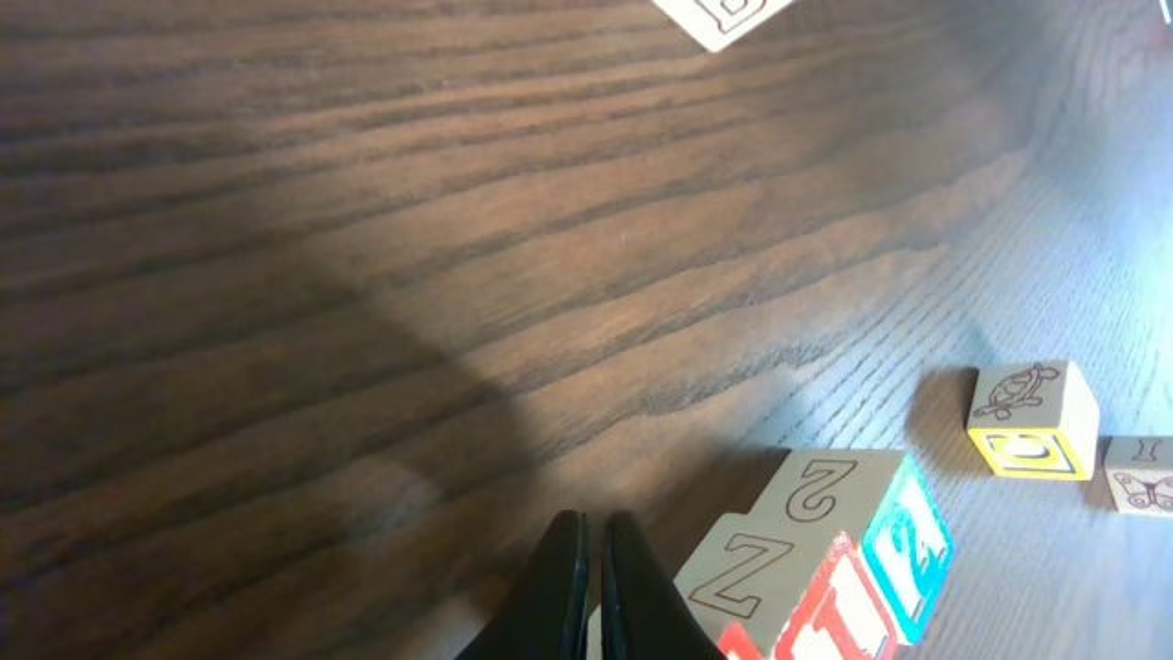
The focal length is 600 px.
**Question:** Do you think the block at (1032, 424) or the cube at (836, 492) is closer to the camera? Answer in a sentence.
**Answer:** Between the block at (1032, 424) and the cube at (836, 492), the one that comes first in depth is the cube.

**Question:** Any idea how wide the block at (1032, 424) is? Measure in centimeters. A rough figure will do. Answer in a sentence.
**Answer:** For the block at (1032, 424), the width is 4 cm.

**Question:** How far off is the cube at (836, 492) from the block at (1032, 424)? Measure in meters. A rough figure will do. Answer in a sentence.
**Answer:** distance from the block at (1032, 424) to the cube at (836, 492) is roughly 0.11 m

